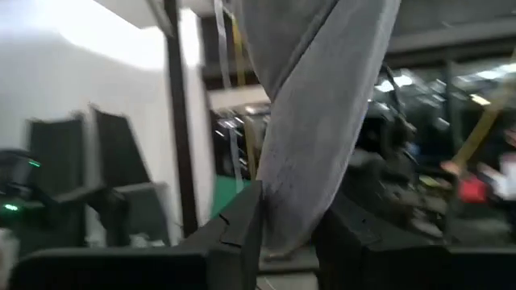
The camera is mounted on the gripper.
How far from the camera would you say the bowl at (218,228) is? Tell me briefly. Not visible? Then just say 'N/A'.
N/A
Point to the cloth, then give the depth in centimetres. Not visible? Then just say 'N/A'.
(294,177), 9.7 cm
